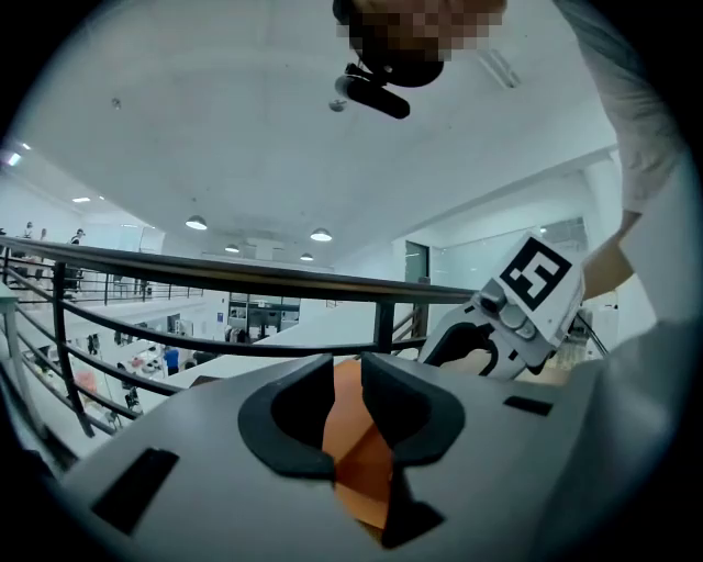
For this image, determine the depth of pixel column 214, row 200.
roughly 129.5 inches
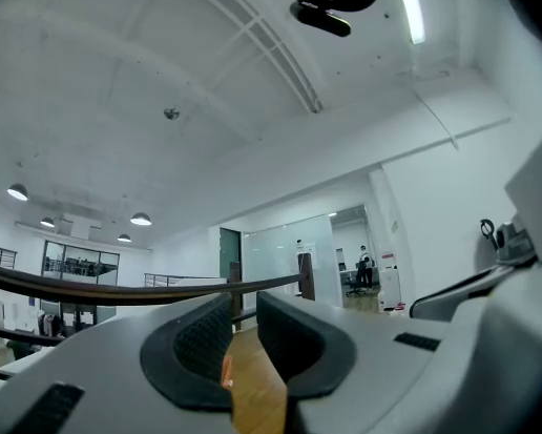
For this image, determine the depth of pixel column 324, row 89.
roughly 73.8 inches
